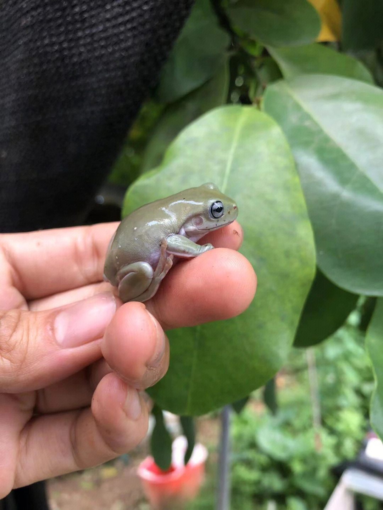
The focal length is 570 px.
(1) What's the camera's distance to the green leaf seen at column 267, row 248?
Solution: 16.8 centimeters
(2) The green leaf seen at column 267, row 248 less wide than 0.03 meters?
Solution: no
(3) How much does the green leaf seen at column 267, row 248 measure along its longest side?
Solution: 8.8 centimeters
